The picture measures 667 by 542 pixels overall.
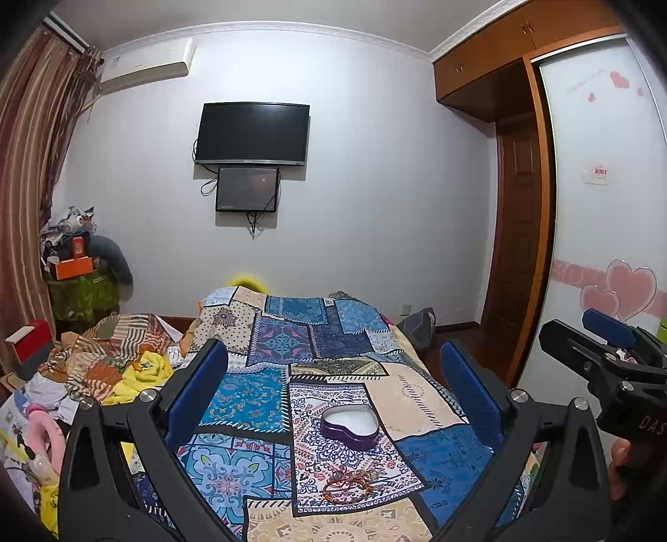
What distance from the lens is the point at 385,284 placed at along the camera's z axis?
1.928 m

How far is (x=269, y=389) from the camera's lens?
50.2cm

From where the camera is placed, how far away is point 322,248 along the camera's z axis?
1.753m

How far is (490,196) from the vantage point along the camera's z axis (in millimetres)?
2006

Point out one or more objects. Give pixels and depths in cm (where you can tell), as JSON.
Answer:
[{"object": "purple heart-shaped box", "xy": [350, 426], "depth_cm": 35.7}, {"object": "patchwork bedspread", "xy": [258, 400], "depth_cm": 46.1}, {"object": "TV", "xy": [252, 133], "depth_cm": 141.6}, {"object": "wardrobe", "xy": [604, 208]}, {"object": "cluttered stand", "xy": [79, 287]}]

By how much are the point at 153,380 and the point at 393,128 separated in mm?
2030

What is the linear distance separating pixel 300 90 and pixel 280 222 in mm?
978

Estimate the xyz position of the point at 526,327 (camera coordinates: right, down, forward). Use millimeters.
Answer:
(1002, 310, 1033)

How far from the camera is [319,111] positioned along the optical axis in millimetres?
1553

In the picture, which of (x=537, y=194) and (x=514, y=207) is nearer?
(x=537, y=194)

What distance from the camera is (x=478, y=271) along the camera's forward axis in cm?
213.5

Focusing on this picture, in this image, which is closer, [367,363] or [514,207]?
[367,363]

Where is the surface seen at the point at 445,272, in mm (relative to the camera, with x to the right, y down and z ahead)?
(949, 38, 2044)

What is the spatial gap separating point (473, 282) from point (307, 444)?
2255mm

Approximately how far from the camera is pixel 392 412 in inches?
17.66

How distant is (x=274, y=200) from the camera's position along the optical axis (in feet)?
5.053

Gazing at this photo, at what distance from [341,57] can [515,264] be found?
217.2 centimetres

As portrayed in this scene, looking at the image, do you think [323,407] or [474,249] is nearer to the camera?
[323,407]
